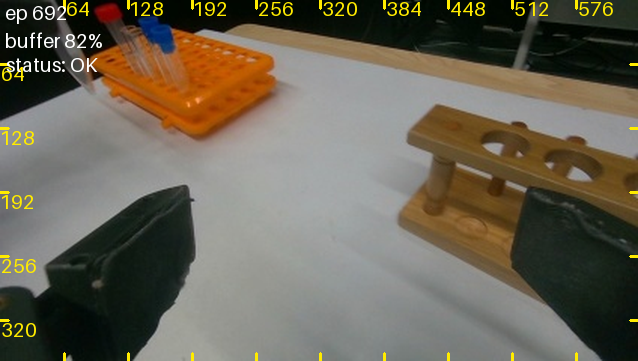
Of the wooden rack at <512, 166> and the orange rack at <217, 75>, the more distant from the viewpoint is the orange rack.
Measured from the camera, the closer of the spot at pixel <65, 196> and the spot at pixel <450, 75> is the spot at pixel <65, 196>.
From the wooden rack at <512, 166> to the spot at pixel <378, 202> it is 11.7 centimeters.
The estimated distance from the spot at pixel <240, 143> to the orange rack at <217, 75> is 8.2 centimeters.
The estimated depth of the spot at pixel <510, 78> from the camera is 40.3 centimeters.
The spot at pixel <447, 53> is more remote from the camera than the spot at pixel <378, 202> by 152.6 centimeters.
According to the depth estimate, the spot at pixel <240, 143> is 33.6 centimeters from the camera.
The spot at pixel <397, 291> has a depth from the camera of 20.3 centimeters.
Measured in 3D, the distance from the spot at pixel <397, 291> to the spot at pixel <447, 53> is 187.4 centimeters.
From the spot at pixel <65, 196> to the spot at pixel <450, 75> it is 45.5 centimeters.
